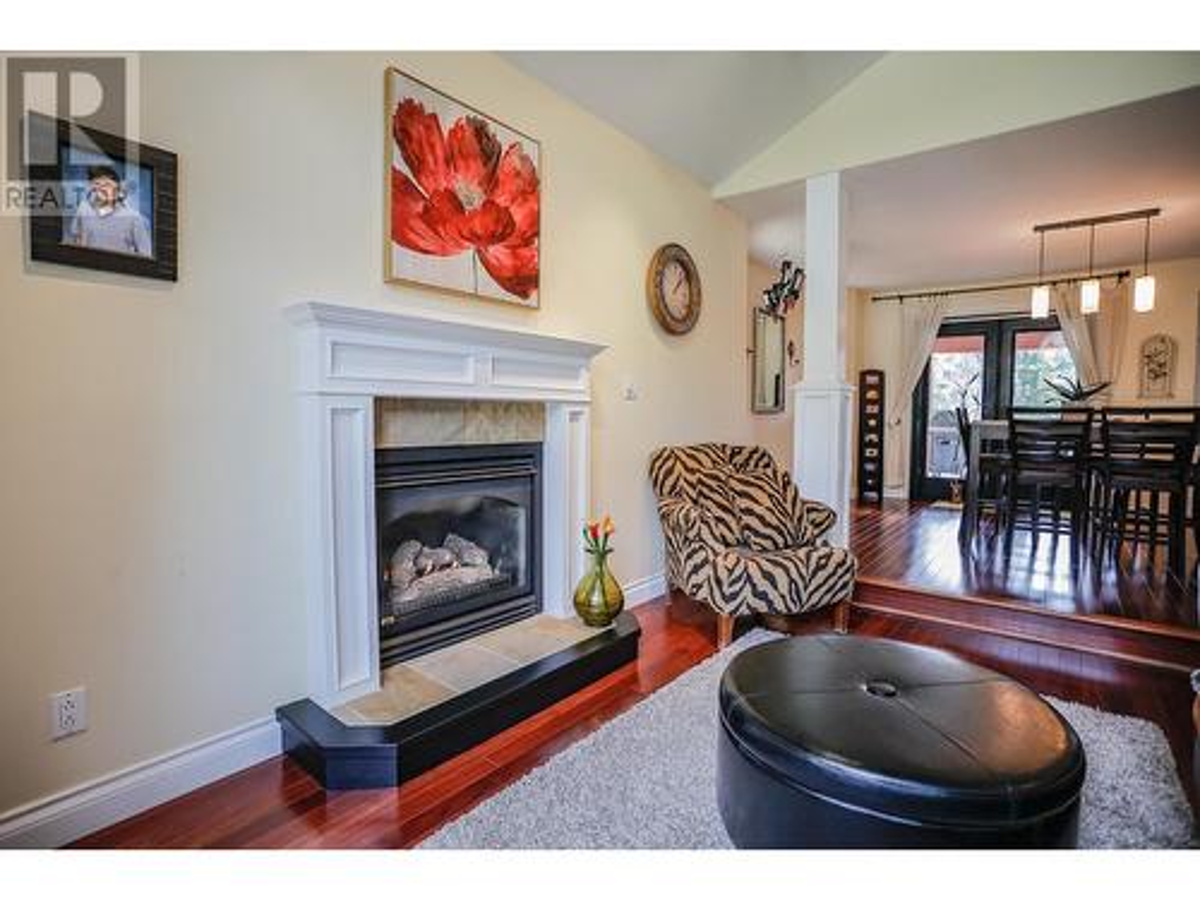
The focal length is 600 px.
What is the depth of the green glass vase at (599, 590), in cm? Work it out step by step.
Edges: (599, 553), (599, 628)
Real size ≈ 33.3 cm
Size in the image = 628 - 553 = 75 px
Depth = focal length * real size / size in the image = 600 * 33.3 / 75 = 266.4 cm
